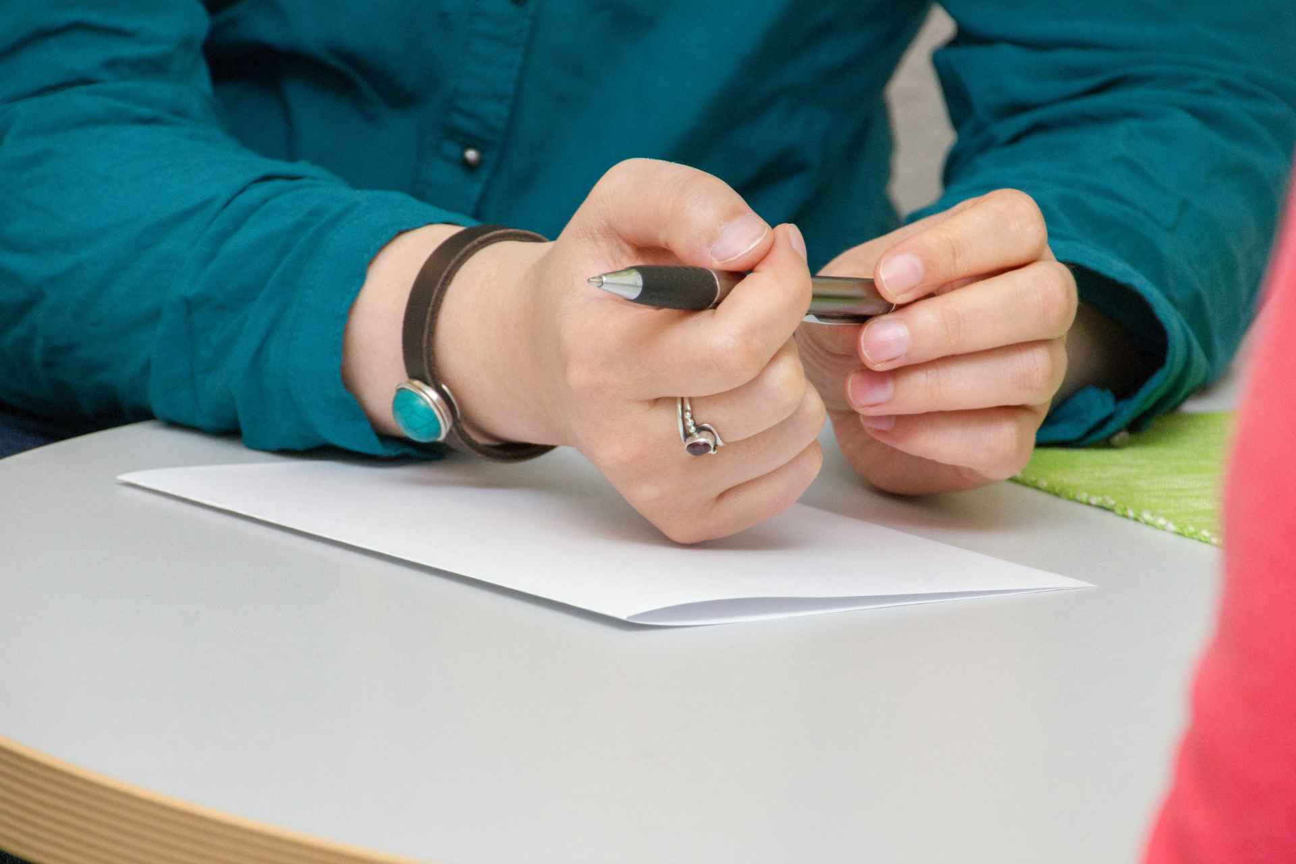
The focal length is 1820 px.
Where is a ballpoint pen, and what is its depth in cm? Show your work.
Position in the image: (722, 283)
Opposite edges: (587, 280), (893, 304)
Apparent size = √((893 − 587)² + (304 − 280)²) = 307 px
True size ≈ 7.3 cm
Depth = focal length × true size ÷ apparent size = 1820 × 7.3 ÷ 307 = 43.3 cm
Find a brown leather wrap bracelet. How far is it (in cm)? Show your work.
Position in the image: (426, 332)
Opposite edges: (447, 239), (466, 451)
Apparent size = √((466 − 447)² + (451 − 239)²) = 213 px
True size ≈ 6.1 cm
Depth = focal length × true size ÷ apparent size = 1820 × 6.1 ÷ 213 = 52.1 cm
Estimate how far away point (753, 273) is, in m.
0.441
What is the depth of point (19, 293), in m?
0.575
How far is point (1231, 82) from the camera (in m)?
0.655
